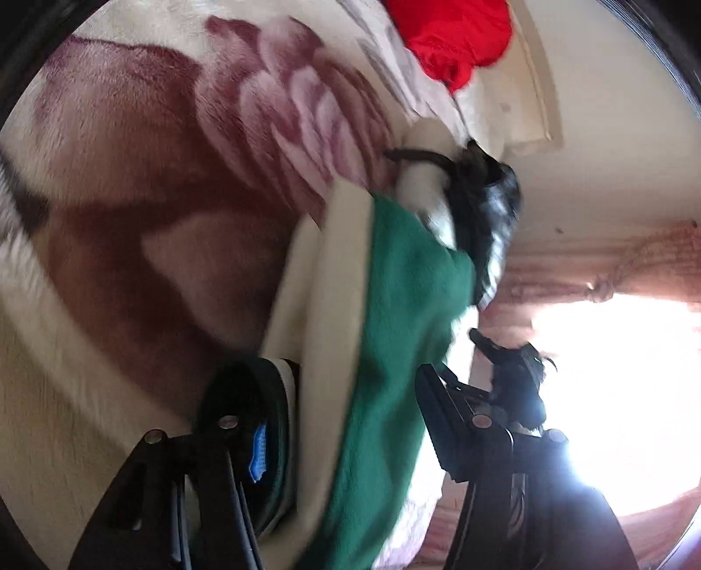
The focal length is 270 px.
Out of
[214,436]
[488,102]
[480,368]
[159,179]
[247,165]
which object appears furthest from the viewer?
[480,368]

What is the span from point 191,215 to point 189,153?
4.6 cm

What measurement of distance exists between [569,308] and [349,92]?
4.870 ft

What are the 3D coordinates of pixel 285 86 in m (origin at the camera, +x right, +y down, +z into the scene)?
(-0.067, -0.215, 0.207)

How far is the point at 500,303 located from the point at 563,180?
2.969ft

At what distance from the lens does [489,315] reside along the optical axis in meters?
1.44

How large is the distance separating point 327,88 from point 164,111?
0.21m

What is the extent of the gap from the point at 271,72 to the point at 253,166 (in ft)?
0.38

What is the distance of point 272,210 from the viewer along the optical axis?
0.691 feet

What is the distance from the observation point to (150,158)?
119mm

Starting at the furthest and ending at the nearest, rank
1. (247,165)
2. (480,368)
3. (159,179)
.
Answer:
(480,368)
(247,165)
(159,179)

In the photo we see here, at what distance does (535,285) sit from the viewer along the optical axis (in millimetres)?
1318

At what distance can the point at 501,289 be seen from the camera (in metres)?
1.45

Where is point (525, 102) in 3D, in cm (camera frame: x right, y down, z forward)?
(85.1, -95.6, 84.9)

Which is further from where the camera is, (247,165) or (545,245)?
(545,245)

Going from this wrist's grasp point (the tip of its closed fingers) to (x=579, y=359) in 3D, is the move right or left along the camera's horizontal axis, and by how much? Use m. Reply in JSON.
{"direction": "right", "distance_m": 1.178}

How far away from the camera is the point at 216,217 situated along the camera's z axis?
0.17 metres

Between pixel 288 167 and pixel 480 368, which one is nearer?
pixel 288 167

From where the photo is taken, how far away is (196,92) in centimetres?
13.4

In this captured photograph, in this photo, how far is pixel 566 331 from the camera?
1135 mm

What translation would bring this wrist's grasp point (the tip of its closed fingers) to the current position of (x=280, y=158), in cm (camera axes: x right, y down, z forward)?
(-6.3, -16.0, 8.3)

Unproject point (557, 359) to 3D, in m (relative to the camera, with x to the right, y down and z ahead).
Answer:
(1.078, 0.319, 1.082)

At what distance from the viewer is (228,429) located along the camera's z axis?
0.245 ft

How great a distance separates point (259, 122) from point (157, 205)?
119 millimetres

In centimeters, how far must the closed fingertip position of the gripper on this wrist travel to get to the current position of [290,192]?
16.9

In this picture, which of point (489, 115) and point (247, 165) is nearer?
point (247, 165)

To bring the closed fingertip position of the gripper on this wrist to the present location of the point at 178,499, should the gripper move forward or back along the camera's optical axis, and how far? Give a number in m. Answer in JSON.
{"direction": "back", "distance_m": 0.081}
